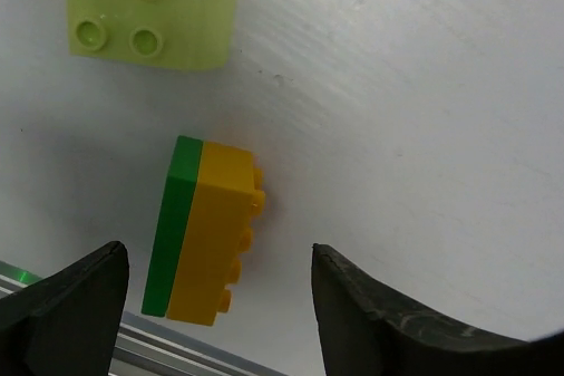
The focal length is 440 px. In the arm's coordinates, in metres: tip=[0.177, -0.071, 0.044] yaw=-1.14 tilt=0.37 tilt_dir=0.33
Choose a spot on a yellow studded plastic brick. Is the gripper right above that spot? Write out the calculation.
Yellow studded plastic brick: pixel (227, 199)
Going straight down, the gripper lands at: (217, 245)
Offset right in the picture ≈ 0.004 m
Offset up in the picture ≈ 0.019 m
Picture right, in the arm's axes = (cos(yaw), sin(yaw)) = (cos(-1.14), sin(-1.14)) = (0.418, -0.909)
Picture up, in the arm's axes = (-sin(yaw), cos(yaw)) = (0.909, 0.418)
Move = offset right * picture right + offset up * picture up = 0.004 * (0.418, -0.909) + 0.019 * (0.909, 0.418) = (0.019, 0.004) m
Target = tip + move = (0.177, -0.071) + (0.019, 0.004) = (0.196, -0.067) m
Length of the move = sqrt(0.019^2 + 0.004^2) = 0.019 m
Lined up (within 0.02 m)? 0.019 < 0.02, so yes
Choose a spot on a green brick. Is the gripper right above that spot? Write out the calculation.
Green brick: pixel (146, 5)
Going straight down, the gripper lands at: (217, 245)
Offset right in the picture ≈ -0.019 m
Offset up in the picture ≈ 0.077 m
Picture right, in the arm's axes = (cos(yaw), sin(yaw)) = (cos(-1.14), sin(-1.14)) = (0.418, -0.909)
Picture up, in the arm's axes = (-sin(yaw), cos(yaw)) = (0.909, 0.418)
Move = offset right * picture right + offset up * picture up = -0.019 * (0.418, -0.909) + 0.077 * (0.909, 0.418) = (0.062, 0.049) m
Target = tip + move = (0.177, -0.071) + (0.062, 0.049) = (0.239, -0.022) m
Length of the move = sqrt(0.062^2 + 0.049^2) = 0.079 m
Lined up (within 0.02 m)? 0.079 >= 0.02, so no
